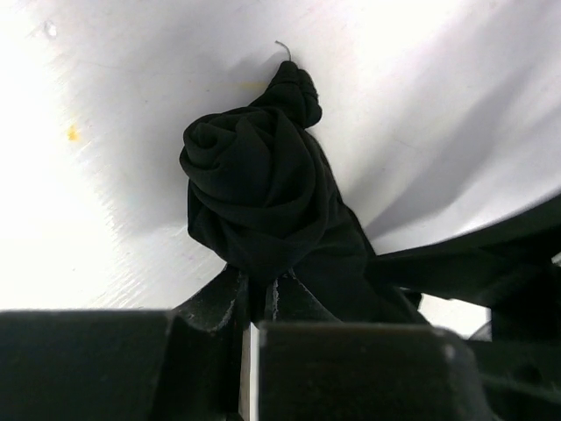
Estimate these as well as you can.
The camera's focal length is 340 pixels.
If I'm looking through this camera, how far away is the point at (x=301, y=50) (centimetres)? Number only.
14.2
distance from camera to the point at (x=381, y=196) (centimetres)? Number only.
20.7
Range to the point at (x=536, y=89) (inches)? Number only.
8.7
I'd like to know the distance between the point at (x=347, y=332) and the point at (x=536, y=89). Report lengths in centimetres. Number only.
26.3
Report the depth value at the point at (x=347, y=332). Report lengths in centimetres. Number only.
3.3
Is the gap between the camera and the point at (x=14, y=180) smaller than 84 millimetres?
no
